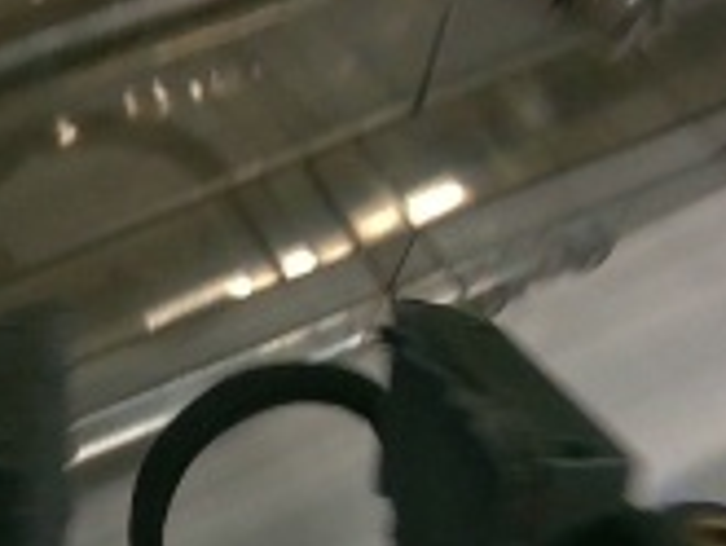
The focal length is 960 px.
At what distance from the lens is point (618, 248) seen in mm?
229

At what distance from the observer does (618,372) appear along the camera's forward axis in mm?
211

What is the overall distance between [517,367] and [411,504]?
0.69 inches

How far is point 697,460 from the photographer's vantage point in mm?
202

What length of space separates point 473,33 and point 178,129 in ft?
0.145

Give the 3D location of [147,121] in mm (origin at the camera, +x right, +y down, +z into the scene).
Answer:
(-25, -18, 109)

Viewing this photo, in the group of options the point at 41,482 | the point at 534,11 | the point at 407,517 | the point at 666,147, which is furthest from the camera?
the point at 666,147

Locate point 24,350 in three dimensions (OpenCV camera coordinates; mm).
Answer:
(-36, 8, 98)

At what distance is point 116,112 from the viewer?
0.105m

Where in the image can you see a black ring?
[275, 530]

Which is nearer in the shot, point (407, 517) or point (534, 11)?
point (407, 517)

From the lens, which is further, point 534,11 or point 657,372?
point 657,372

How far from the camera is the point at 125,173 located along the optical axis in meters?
0.113

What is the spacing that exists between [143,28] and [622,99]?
116mm

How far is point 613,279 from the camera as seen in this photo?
22.4 cm

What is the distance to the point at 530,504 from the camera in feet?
0.263

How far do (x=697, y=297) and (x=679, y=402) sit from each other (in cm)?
2.7

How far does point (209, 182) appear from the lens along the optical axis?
12.5 centimetres
